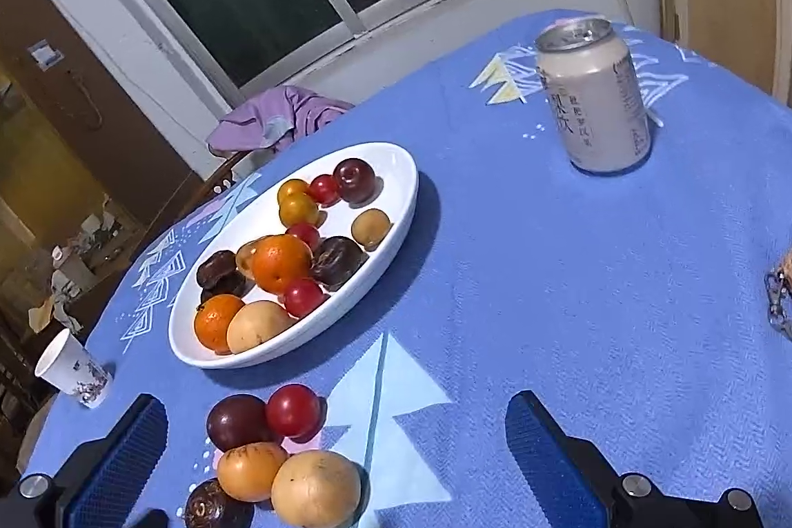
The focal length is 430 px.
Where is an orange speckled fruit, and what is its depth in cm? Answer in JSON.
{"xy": [279, 259], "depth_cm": 30.8}
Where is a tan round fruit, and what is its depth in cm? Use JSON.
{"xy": [318, 487], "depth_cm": 17.5}
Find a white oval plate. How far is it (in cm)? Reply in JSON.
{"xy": [394, 166], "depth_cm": 35.1}
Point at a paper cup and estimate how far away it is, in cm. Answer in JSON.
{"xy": [65, 362], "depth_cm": 40.6}
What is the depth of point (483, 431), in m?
0.176
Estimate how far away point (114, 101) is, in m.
1.283
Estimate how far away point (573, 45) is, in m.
0.189
